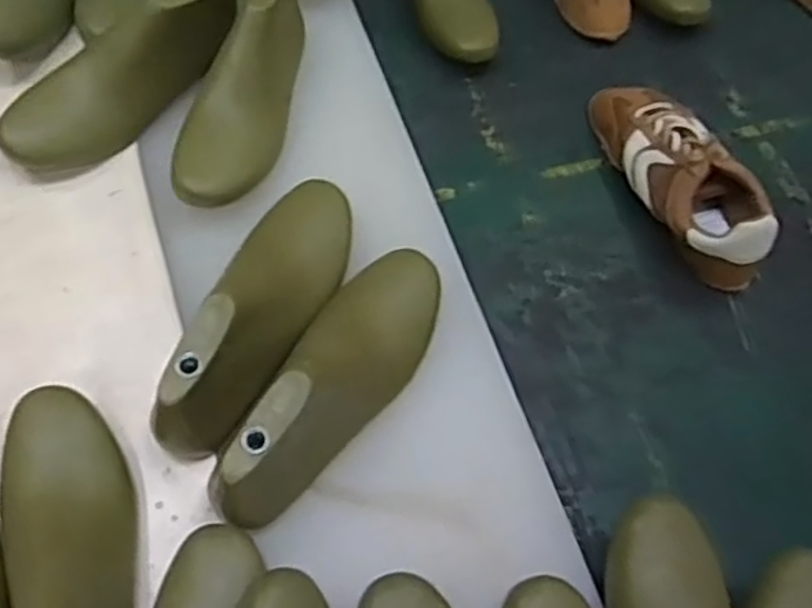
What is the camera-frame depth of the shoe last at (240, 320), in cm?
57.2
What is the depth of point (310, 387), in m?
0.511
